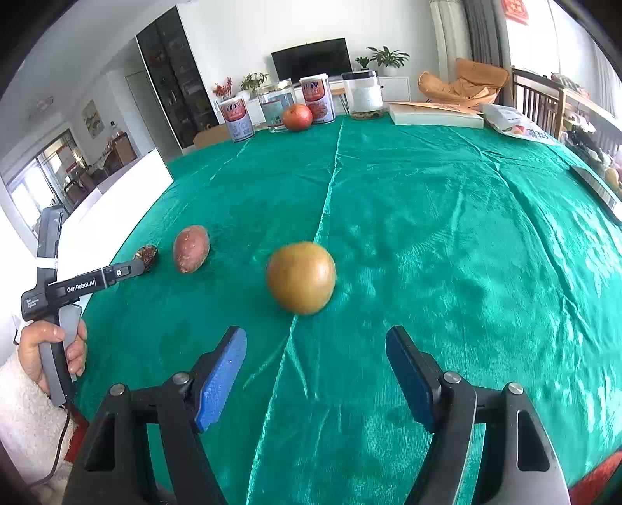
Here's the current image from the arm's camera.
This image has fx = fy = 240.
Looking at the spot at [184, 202] and the spot at [296, 197], the camera sits closer to the spot at [296, 197].
From the look of it, the spot at [468, 329] is 132 mm from the camera.
The camera sees the spot at [194, 81] at a depth of 2096 mm.
The spot at [278, 244] is at a depth of 227 mm.
Between the spot at [194, 81] and the spot at [278, 244], the distance is 3383 mm.
The camera is separated from the spot at [219, 84] by 2214 mm.
The actual distance between the spot at [468, 329] and the spot at [296, 197] is close to 229 mm.
